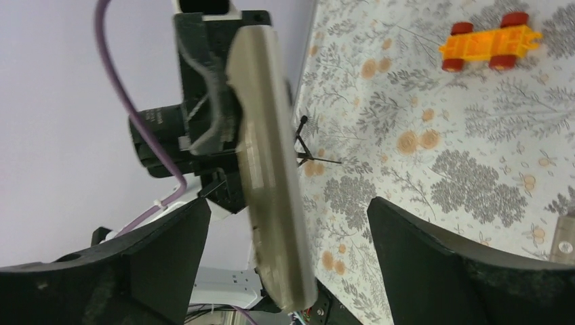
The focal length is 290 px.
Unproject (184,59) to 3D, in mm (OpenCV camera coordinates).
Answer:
(-74, -74, 202)

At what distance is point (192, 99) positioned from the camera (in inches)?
7.92

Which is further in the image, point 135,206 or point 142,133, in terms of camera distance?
point 135,206

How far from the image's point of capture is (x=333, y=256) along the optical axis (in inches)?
24.27

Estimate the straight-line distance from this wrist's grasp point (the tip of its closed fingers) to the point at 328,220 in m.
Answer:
0.510

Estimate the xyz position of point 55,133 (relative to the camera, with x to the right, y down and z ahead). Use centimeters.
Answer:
(-52.2, -7.3, 64.4)

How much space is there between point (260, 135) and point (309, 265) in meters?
0.058

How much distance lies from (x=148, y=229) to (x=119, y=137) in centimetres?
71.3

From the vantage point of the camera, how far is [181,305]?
0.111 m

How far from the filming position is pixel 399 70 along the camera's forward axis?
509 millimetres

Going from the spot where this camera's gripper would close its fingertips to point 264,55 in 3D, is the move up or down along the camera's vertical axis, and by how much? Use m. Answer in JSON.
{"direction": "up", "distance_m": 0.065}

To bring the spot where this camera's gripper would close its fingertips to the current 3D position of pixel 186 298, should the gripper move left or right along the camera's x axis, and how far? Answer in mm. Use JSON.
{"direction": "left", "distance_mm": 41}

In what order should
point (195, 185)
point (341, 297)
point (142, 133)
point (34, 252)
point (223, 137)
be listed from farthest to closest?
point (34, 252) > point (341, 297) > point (195, 185) > point (142, 133) > point (223, 137)

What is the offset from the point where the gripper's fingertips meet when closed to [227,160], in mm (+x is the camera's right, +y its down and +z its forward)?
(-67, -24, 167)

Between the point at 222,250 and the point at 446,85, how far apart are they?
764mm

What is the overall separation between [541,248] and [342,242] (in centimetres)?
33.0

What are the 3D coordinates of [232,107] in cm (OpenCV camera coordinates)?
(-2.6, -2.6, 13.3)

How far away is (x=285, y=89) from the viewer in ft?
0.425

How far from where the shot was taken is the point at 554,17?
330mm

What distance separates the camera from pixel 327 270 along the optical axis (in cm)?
63.0

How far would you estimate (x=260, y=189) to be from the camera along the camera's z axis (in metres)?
0.125

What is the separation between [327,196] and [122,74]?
55.0 cm

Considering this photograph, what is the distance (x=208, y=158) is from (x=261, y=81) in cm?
20.4

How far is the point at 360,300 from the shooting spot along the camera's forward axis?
1.776ft

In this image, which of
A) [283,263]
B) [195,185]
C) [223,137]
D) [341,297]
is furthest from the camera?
[341,297]

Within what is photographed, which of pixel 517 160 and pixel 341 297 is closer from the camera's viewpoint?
pixel 517 160

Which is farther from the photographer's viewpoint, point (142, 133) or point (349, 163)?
point (349, 163)
